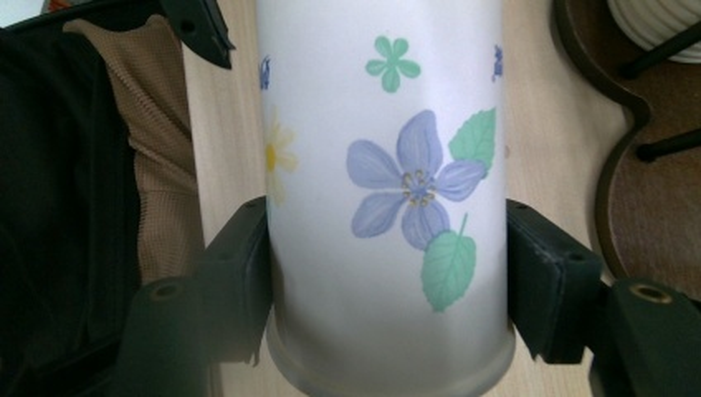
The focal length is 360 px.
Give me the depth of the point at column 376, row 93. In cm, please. roughly 5.4 cm
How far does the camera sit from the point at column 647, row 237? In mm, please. roughly 153 mm
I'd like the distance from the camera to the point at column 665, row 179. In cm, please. roughly 15.4 cm
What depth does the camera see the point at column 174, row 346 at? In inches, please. roughly 1.8 in
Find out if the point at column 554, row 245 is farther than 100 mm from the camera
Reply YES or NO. NO
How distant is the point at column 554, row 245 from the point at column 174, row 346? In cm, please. roughly 6.4 cm
